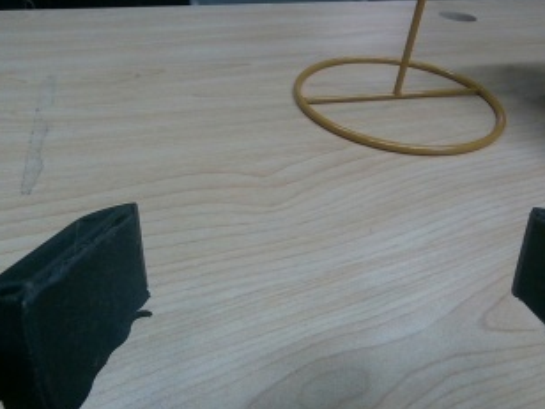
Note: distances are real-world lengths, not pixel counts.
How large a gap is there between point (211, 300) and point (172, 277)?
0.020 metres

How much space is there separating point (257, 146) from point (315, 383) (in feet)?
0.482

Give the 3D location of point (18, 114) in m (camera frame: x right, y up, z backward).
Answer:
(-0.164, 0.058, -0.255)

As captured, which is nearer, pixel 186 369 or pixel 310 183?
pixel 186 369

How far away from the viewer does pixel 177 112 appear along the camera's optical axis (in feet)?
0.867

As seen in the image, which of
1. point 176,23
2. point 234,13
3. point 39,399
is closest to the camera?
point 39,399

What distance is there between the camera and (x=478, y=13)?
514 mm

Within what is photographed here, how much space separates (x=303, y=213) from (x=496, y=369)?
0.335ft

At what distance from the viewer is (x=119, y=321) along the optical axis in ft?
0.256

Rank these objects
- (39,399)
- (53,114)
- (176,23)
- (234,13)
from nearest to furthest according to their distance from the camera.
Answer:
(39,399), (53,114), (176,23), (234,13)

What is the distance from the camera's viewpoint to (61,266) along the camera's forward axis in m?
0.064

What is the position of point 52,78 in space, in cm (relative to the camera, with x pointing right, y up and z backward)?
(-16.7, 9.6, -29.9)

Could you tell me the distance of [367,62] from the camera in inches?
13.83

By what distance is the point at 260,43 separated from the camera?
1.245 feet

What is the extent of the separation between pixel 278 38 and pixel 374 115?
176mm

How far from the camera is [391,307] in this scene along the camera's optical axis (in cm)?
14.9

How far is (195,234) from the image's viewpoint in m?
0.177

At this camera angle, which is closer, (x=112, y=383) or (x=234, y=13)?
(x=112, y=383)

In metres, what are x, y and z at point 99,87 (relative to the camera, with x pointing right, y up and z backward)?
(-0.127, 0.087, -0.290)

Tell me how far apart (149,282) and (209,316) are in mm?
30

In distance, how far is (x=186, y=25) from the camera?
1.360 ft

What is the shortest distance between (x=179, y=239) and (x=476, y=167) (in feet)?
0.585

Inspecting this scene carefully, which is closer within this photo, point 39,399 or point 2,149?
point 39,399
